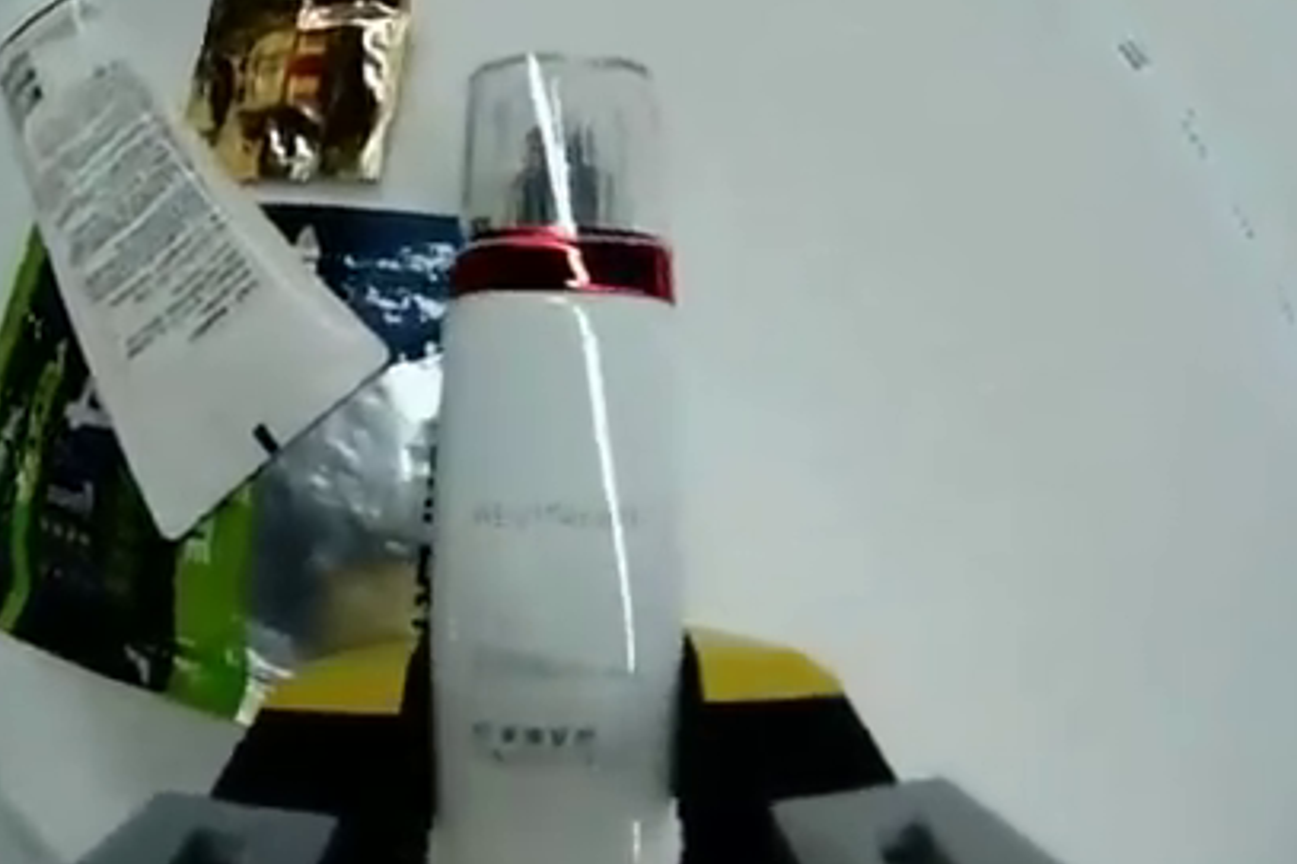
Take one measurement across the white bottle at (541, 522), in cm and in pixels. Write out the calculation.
Actual span: about 3.6 cm
Opposite edges: (434, 522), (677, 522)
Apparent span = 677 - 434 = 243 px
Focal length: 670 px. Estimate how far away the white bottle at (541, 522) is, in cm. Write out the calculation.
Distance from the camera = focal length * actual span / apparent span = 670 * 3.6 / 243 = 9.9 cm
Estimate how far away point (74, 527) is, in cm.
12.3
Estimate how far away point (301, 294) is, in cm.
13.0
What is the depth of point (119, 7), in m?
0.172
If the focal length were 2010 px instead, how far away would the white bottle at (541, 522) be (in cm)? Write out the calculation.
Distance from the camera = focal length * actual span / apparent span = 2010 * 3.6 / 243 = 29.8 cm
